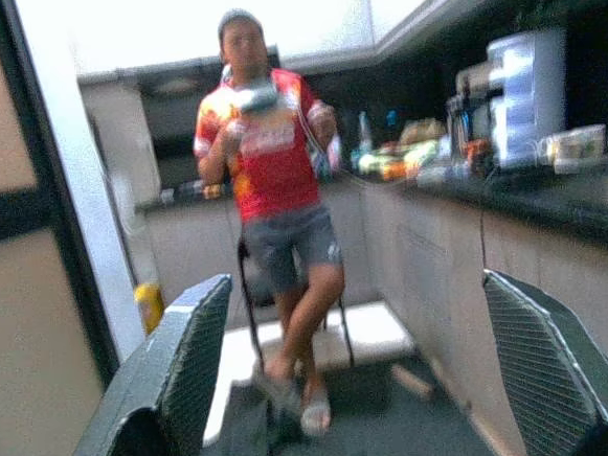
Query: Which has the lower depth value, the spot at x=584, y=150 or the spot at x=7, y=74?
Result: The closer one is the spot at x=7, y=74.
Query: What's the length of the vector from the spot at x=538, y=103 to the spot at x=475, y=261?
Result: My estimate is 19.1 inches.
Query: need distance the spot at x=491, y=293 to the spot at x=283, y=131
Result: Just about 52.6 inches.
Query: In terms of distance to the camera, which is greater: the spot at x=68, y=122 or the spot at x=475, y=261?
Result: That would be the spot at x=475, y=261.
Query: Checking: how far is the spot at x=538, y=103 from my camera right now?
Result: 46.3 inches from the camera.
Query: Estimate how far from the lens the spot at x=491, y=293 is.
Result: About 4.1 inches.
